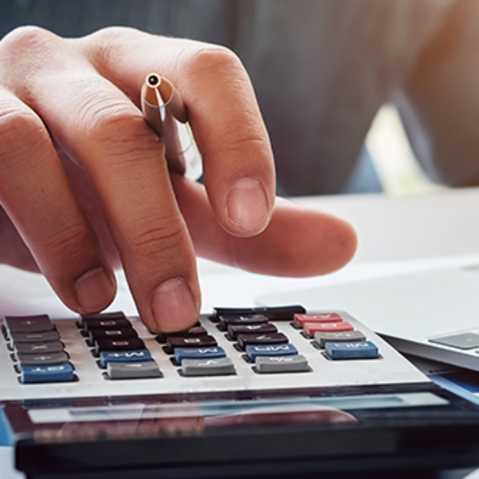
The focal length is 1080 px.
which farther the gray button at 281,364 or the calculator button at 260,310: calculator button
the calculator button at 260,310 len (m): 0.031
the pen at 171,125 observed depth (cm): 35.2
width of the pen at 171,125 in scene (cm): 1.1
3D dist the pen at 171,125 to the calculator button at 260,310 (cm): 6.9
